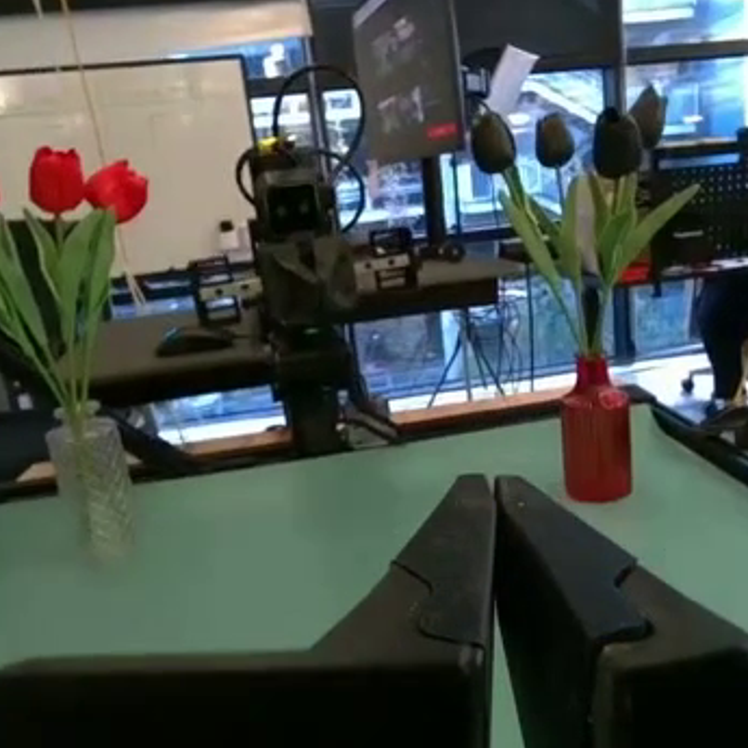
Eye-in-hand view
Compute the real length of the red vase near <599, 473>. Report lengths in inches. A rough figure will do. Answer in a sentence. Based on the photo, the length of the red vase near <599, 473> is estimated at 5 in.
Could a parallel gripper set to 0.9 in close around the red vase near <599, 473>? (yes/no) No
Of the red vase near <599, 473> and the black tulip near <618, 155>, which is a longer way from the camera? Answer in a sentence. Between the red vase near <599, 473> and the black tulip near <618, 155>, the object deeper in the scene is the red vase.
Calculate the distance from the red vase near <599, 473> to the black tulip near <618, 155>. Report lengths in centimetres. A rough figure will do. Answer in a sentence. The Euclidean distance from the red vase near <599, 473> to the black tulip near <618, 155> measures 27 cm.
